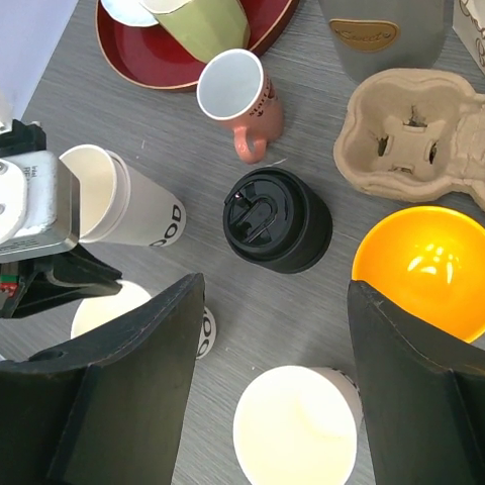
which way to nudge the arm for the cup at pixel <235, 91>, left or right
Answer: The cup at pixel <235, 91> lies to the gripper's left.
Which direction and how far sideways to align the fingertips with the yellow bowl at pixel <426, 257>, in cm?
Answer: The side offset from the fingertips to the yellow bowl at pixel <426, 257> works out to 12.5 cm to the right.
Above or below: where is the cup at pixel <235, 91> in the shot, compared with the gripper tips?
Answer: The cup at pixel <235, 91> appears above the gripper tips in the shot.
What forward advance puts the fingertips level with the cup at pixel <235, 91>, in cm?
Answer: The along-axis distance from the fingertips to the cup at pixel <235, 91> works out to 29.8 cm.
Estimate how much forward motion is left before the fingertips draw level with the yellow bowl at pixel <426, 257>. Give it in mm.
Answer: Counting only the direction the gripper points, the yellow bowl at pixel <426, 257> is ahead of the jaw tips by 122 mm.
